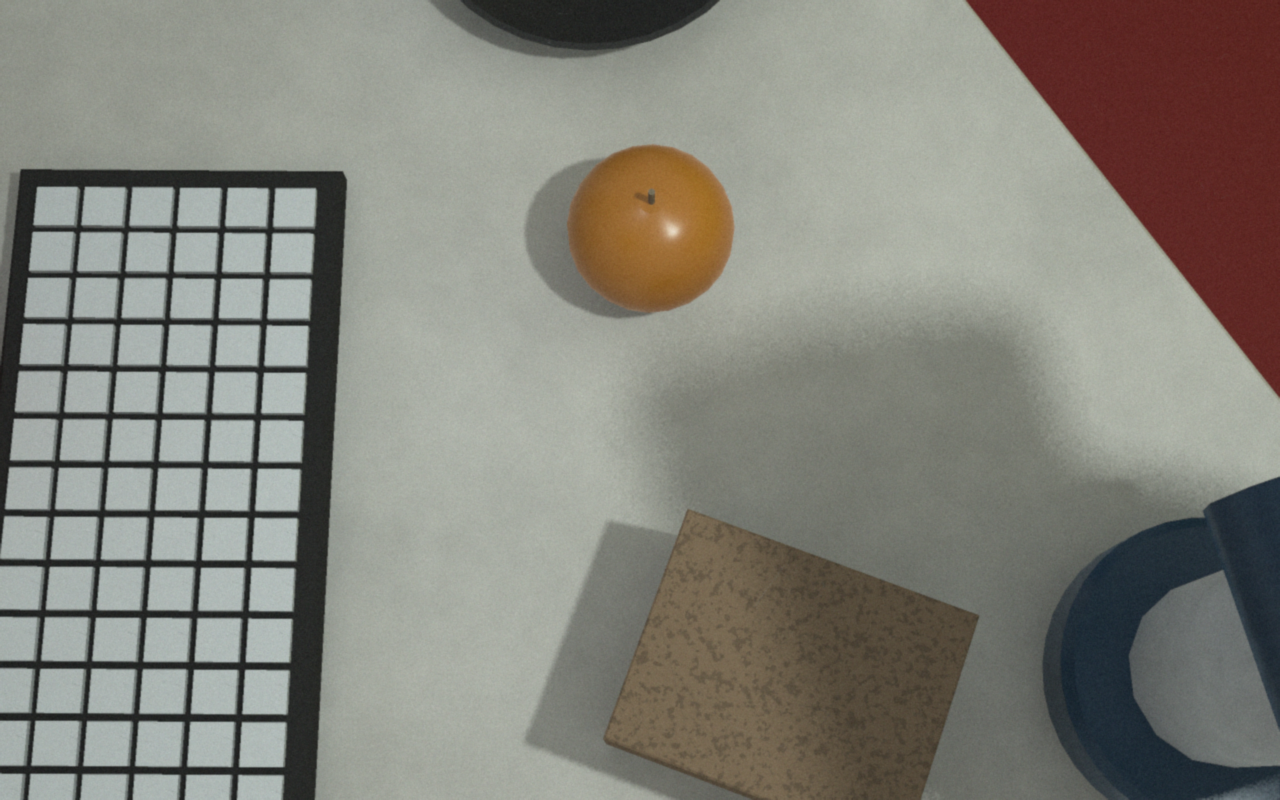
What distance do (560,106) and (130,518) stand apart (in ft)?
0.78

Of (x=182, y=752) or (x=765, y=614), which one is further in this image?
(x=182, y=752)

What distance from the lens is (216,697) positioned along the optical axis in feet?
1.97

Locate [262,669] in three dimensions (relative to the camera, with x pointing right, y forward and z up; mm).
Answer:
(-141, 605, -101)

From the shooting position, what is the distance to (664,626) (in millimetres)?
559

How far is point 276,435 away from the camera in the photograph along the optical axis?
0.62 meters

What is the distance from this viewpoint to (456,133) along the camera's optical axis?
0.67 m

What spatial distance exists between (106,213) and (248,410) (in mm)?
101

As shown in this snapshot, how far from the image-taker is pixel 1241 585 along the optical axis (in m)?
0.44

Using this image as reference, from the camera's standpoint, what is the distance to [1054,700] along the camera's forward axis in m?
0.60

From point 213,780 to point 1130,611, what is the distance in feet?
1.11

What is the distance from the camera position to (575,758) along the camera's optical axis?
611 mm

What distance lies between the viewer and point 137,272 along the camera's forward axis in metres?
0.64

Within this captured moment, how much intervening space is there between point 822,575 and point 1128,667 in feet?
0.39

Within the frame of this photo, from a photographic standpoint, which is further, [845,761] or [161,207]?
[161,207]

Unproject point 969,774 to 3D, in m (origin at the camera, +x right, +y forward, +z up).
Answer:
(0.124, 0.610, -0.141)

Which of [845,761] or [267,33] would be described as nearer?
[845,761]
